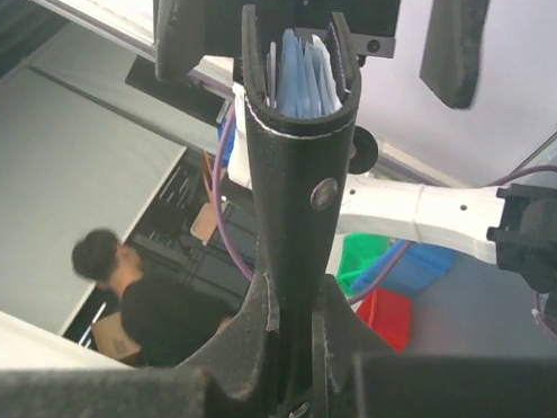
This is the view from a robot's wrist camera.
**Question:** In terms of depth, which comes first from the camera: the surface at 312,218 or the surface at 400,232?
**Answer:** the surface at 312,218

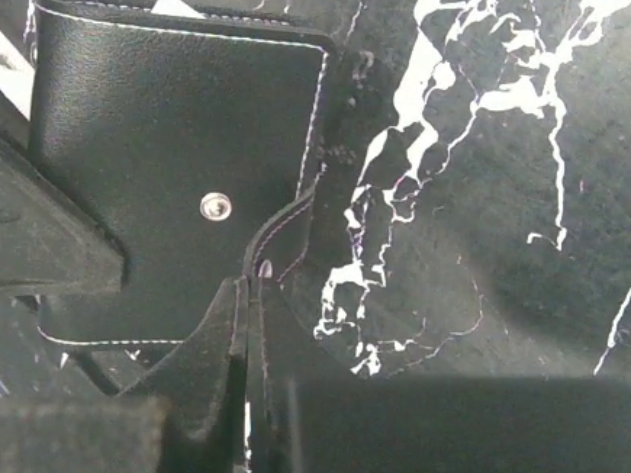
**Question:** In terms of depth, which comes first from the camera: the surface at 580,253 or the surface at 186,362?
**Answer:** the surface at 186,362

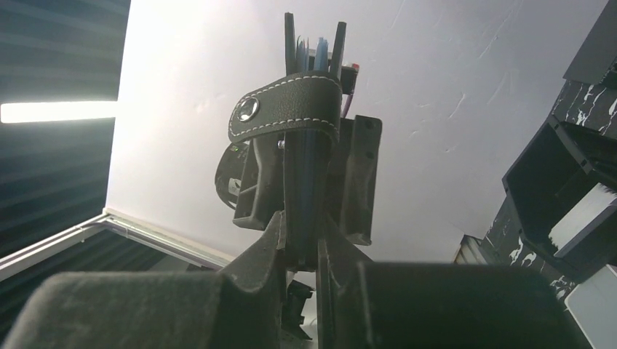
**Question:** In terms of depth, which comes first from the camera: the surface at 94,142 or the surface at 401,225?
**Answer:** the surface at 401,225

